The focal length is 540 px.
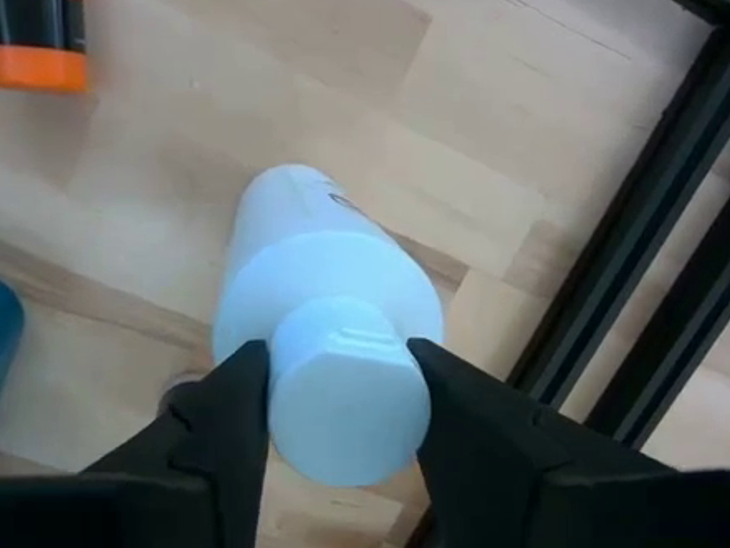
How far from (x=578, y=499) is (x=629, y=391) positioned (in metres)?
0.258

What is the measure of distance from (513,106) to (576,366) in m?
0.125

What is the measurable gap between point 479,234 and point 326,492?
0.508 feet

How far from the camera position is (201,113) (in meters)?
0.219

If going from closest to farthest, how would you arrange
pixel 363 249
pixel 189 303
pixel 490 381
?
pixel 490 381 → pixel 363 249 → pixel 189 303

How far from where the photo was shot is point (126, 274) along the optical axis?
9.08 inches

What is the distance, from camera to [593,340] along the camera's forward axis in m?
0.267

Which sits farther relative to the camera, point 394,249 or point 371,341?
point 394,249

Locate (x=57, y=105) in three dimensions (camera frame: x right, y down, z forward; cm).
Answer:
(-12.6, -6.9, 20.6)

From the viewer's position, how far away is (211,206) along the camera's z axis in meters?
0.230

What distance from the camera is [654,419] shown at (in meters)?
0.289

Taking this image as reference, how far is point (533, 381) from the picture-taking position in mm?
271

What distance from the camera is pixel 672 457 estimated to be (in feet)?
1.049

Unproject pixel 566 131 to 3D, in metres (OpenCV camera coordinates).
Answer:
(0.090, -0.064, 0.254)

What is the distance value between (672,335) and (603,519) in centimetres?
26.0

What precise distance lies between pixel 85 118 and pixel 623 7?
232mm

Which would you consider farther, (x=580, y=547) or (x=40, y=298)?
(x=40, y=298)

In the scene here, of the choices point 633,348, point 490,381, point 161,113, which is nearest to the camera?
point 490,381

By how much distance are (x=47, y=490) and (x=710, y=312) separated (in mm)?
309

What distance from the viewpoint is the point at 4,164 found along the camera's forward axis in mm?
208

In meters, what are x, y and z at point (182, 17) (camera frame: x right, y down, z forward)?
(-0.073, -0.103, 0.207)

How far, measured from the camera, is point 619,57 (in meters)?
0.249

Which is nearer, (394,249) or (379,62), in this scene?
(394,249)
